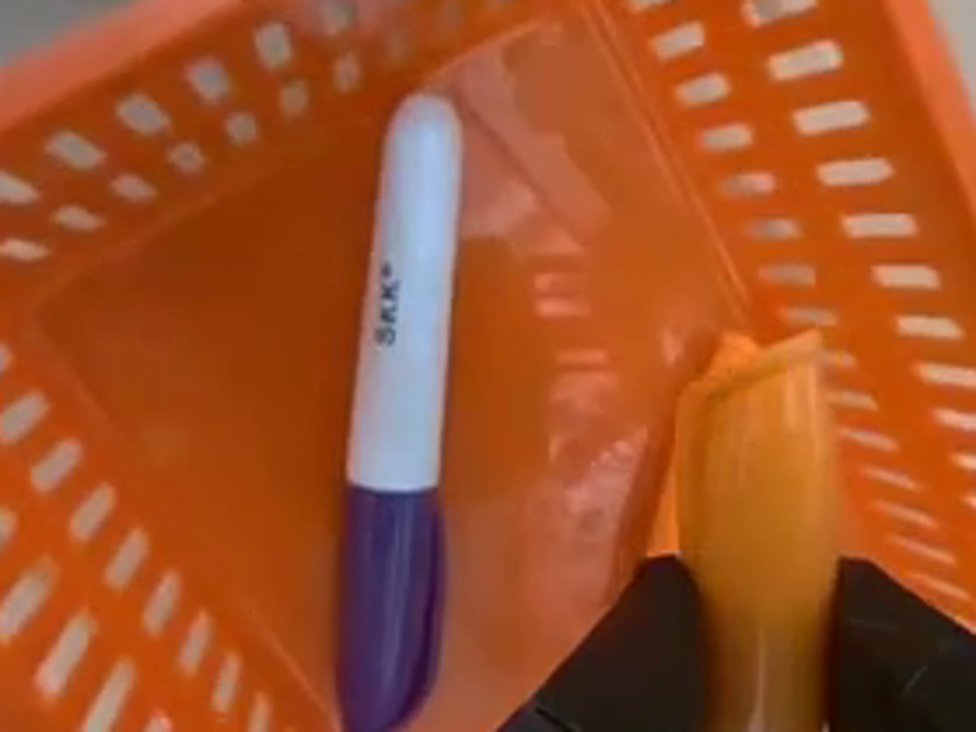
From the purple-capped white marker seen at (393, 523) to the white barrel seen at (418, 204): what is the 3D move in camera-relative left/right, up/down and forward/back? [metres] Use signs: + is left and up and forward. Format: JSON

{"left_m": 0.00, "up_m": 0.04, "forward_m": 0.00}

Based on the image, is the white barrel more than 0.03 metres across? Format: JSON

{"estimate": false}

